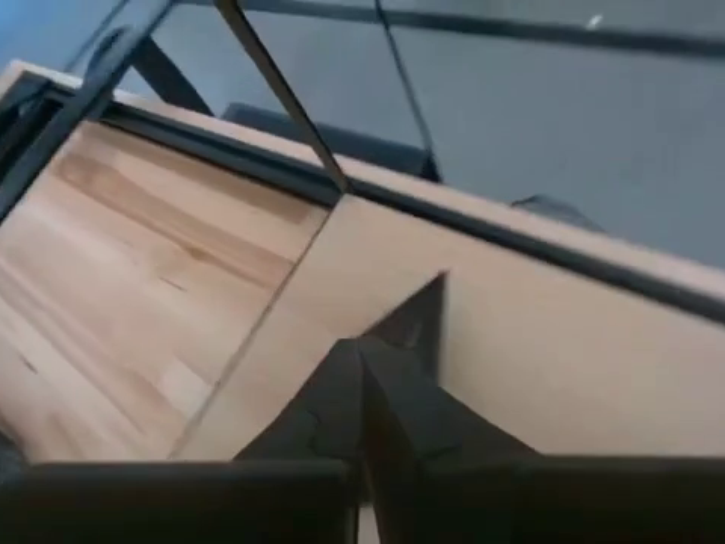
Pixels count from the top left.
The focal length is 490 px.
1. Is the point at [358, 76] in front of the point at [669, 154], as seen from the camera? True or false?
False
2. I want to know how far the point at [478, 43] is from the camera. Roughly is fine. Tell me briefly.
Approximately 58 in.
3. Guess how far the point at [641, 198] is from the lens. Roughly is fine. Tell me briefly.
Approximately 44 in.
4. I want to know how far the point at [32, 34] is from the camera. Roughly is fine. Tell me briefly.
Close to 96 in.
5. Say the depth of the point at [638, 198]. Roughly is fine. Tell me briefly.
Looks like 44 in.
